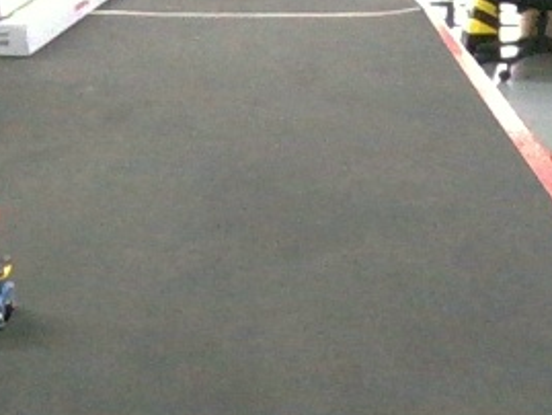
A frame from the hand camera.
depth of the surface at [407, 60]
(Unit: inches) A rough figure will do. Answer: 48 inches.
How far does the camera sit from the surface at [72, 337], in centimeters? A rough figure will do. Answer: 54 centimeters.
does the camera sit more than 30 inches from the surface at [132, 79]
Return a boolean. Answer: True
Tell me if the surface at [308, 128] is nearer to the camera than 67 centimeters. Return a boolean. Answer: False
